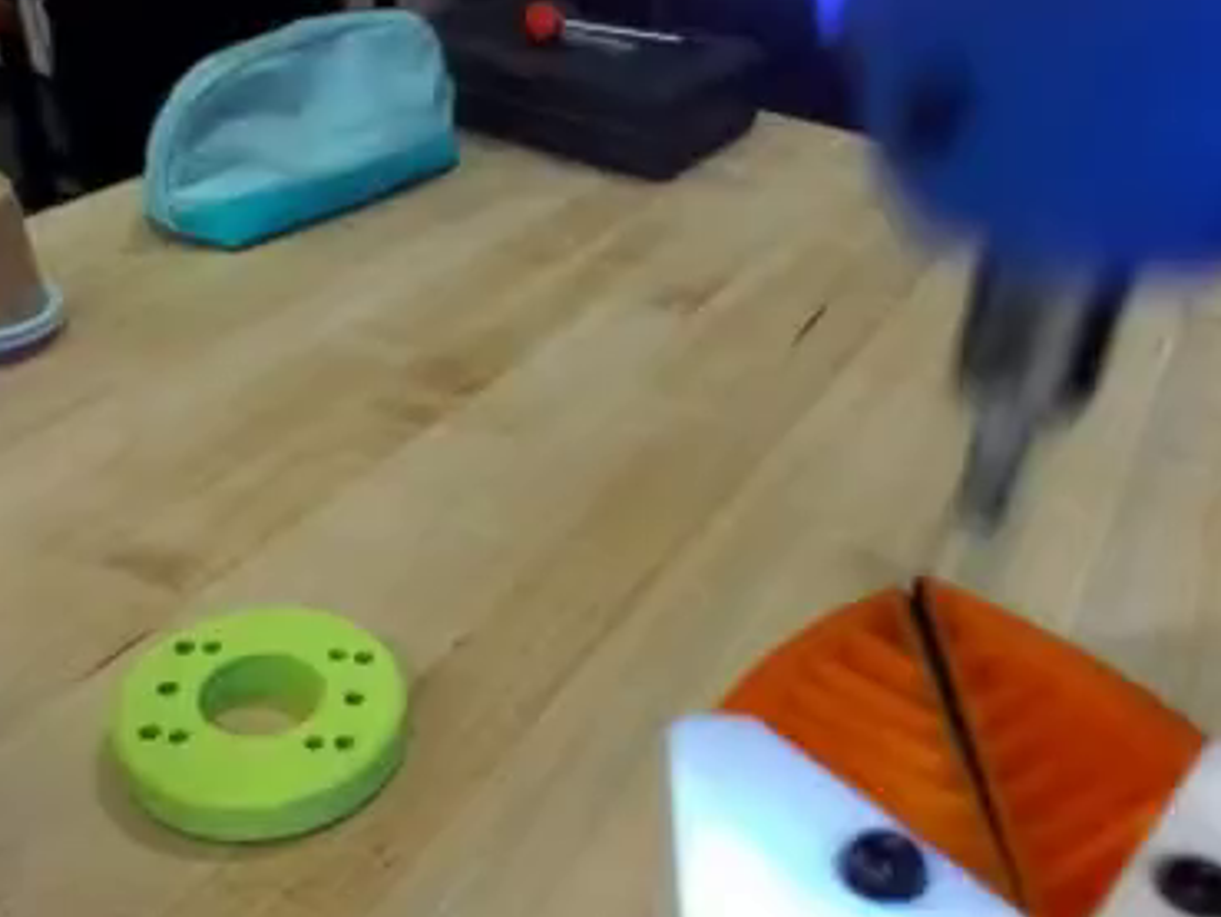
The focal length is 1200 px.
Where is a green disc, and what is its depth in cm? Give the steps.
Location: (233, 782)
Edge pixels: (114, 723), (402, 723)
Apparent size = 402 - 114 = 288 px
Physical size ≈ 8.5 cm
Depth = focal length * physical size / apparent size = 1200 * 8.5 / 288 = 35.4 cm
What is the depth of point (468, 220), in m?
0.734
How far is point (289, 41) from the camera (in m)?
0.671
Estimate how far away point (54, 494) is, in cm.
47.7
